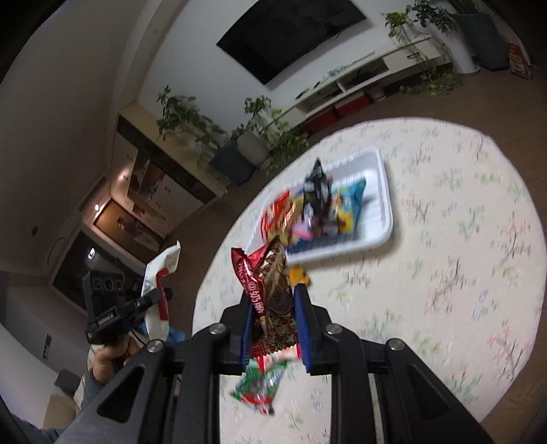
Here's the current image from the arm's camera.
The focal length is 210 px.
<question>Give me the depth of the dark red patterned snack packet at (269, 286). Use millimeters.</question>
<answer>The z-distance from the camera to the dark red patterned snack packet at (269, 286) is 113 mm.</answer>
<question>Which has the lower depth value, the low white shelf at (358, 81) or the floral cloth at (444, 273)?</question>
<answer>Comparing how far the low white shelf at (358, 81) and the floral cloth at (444, 273) are from the camera, the nearer is the floral cloth.</answer>
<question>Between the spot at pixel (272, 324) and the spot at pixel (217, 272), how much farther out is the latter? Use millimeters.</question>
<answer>Along the optical axis, the spot at pixel (217, 272) is offset behind the spot at pixel (272, 324) by 417 mm.</answer>
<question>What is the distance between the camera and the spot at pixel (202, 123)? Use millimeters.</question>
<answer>The range from the camera to the spot at pixel (202, 123) is 2251 mm.</answer>
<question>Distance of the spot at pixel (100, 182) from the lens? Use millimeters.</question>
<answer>The depth of the spot at pixel (100, 182) is 3610 mm.</answer>
